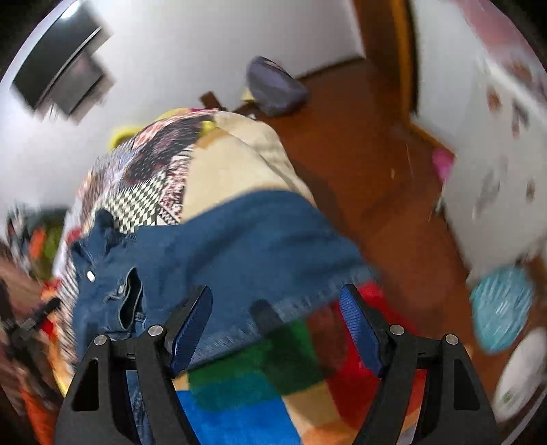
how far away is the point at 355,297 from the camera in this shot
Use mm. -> 94 mm
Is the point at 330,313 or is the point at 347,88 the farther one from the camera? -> the point at 347,88
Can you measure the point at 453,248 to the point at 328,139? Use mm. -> 836 mm
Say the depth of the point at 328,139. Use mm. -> 1056 mm
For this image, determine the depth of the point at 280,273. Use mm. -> 174 mm
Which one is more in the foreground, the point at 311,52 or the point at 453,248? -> the point at 453,248
